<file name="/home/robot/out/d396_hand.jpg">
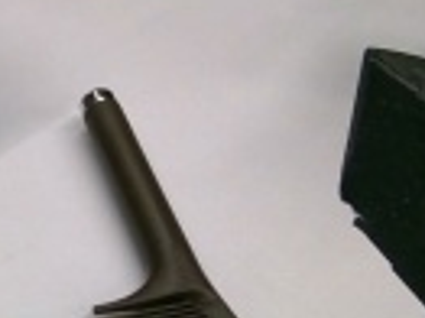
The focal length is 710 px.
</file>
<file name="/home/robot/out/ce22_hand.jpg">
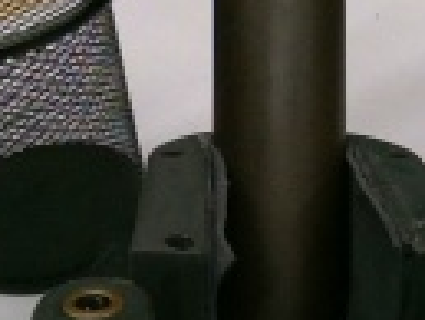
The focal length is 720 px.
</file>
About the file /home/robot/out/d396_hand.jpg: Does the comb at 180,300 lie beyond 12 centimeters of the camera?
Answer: Yes
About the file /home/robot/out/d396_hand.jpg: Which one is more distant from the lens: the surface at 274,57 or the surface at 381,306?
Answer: The surface at 274,57
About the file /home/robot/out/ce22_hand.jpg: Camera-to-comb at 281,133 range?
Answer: 8.8 centimeters
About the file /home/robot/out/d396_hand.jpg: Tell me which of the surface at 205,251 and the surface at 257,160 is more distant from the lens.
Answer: The surface at 257,160
